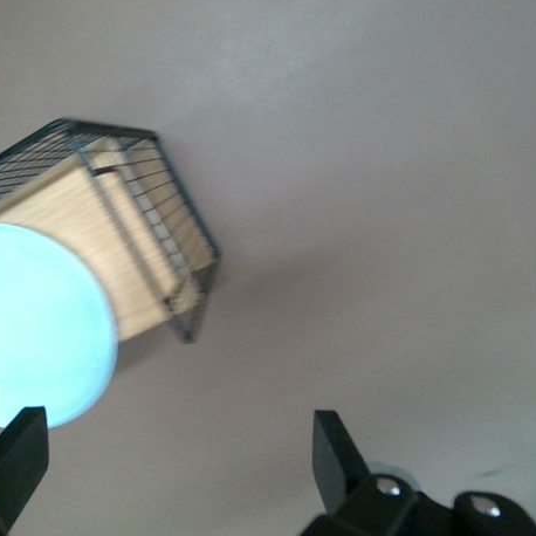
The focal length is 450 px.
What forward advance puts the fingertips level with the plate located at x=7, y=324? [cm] About 22.4 centimeters
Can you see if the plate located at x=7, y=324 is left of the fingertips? Yep
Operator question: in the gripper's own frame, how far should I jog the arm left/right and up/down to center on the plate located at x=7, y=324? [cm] 16.5 centimeters left / 2.5 centimeters down
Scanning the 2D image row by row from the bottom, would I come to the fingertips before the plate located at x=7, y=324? Yep
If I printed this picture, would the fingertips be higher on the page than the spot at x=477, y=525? Yep
